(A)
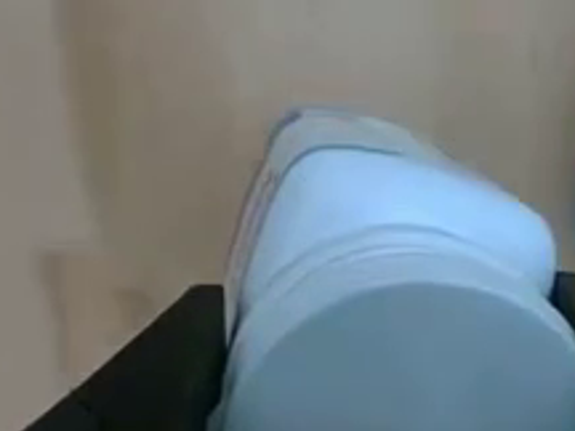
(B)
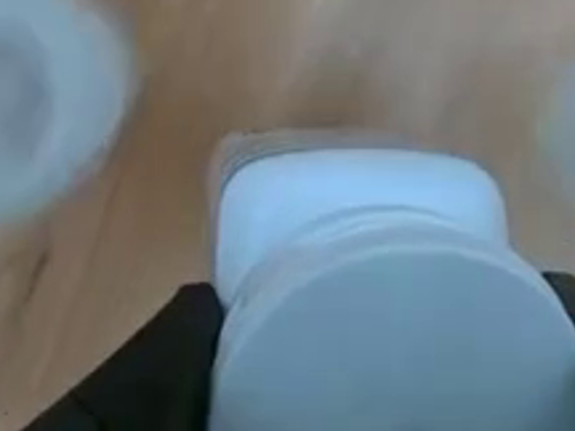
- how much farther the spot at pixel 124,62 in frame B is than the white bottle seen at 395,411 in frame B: 8.5 cm
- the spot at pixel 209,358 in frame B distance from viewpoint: 9.0 cm
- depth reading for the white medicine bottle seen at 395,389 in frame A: 8.1 cm
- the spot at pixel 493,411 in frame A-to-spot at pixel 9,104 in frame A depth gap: 23.2 cm
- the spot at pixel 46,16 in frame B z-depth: 11.2 cm
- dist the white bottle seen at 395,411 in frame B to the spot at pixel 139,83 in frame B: 10.6 cm
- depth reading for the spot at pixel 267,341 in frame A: 8.2 cm
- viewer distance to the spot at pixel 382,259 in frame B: 8.5 cm
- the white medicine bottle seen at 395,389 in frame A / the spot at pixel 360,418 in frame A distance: 0.4 cm
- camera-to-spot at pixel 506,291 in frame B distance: 8.5 cm
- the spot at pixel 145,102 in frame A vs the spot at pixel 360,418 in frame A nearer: The spot at pixel 360,418 in frame A
